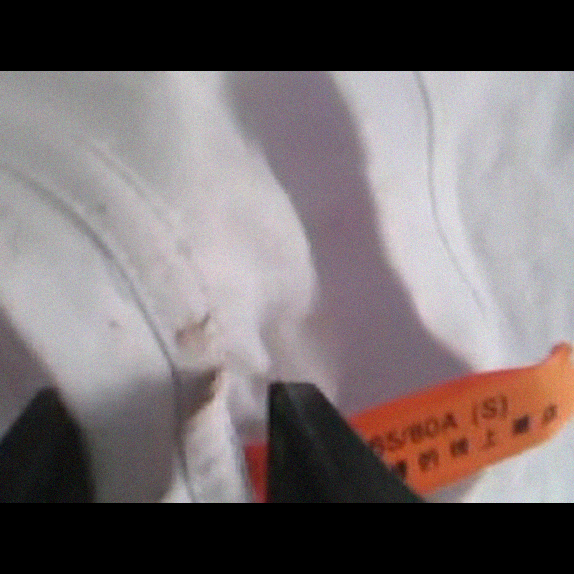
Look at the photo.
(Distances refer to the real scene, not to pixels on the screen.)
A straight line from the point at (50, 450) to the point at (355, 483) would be 1.3 inches long.
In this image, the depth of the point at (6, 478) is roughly 3.5 inches.
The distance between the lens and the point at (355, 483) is 3.6 inches.
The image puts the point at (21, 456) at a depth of 3.7 inches.
